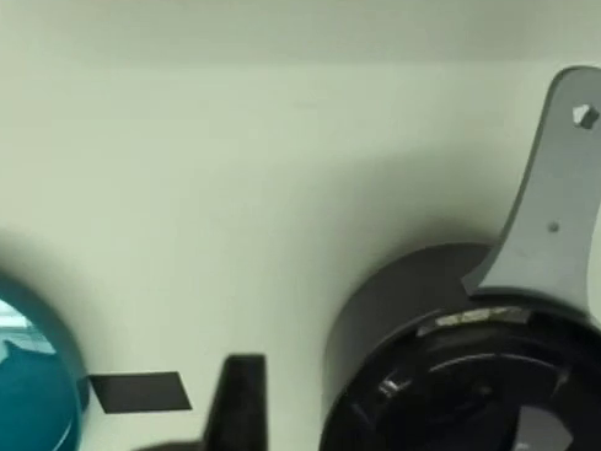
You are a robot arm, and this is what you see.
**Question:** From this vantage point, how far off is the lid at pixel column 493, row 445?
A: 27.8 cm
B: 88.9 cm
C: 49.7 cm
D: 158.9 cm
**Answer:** A

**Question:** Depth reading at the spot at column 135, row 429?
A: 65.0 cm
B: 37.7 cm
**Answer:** B

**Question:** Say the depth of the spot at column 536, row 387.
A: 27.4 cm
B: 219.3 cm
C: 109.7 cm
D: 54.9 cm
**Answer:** A

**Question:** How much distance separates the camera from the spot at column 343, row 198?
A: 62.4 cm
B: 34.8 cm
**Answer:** B

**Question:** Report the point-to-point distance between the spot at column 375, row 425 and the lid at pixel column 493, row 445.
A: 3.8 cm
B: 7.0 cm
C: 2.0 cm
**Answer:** A

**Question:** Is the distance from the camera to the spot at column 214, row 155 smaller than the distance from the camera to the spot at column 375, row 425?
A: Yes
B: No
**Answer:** B

